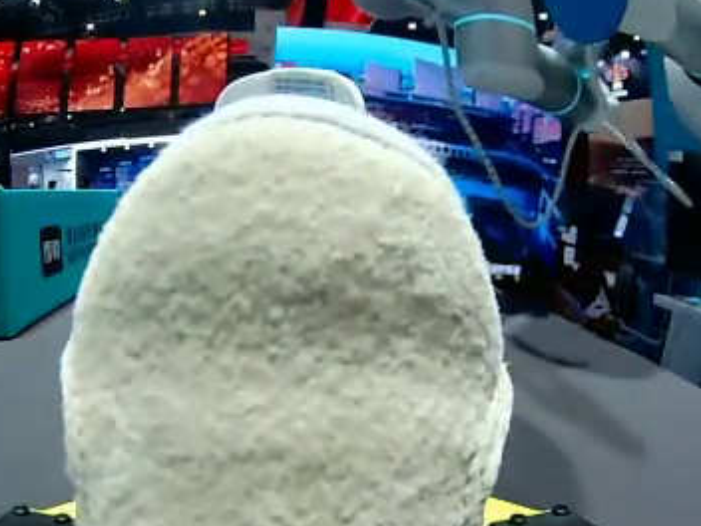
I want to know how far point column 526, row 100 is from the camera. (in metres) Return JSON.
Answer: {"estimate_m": 0.469}
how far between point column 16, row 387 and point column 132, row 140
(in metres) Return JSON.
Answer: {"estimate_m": 6.270}
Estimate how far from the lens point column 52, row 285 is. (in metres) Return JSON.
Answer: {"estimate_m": 0.383}
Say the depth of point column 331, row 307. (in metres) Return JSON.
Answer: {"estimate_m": 0.059}
